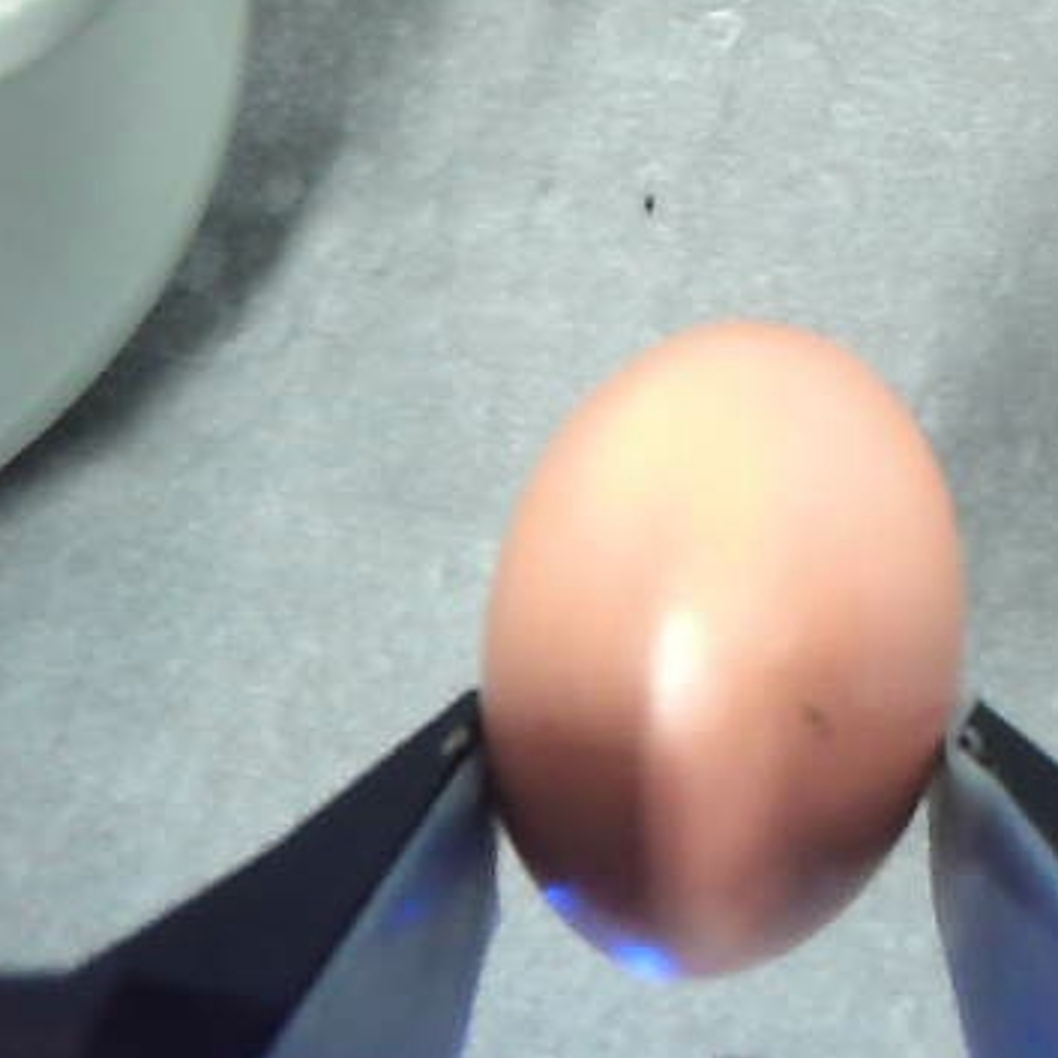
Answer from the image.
> Wider than 0.026 m? I mean the brown egg. (yes/no)
Yes
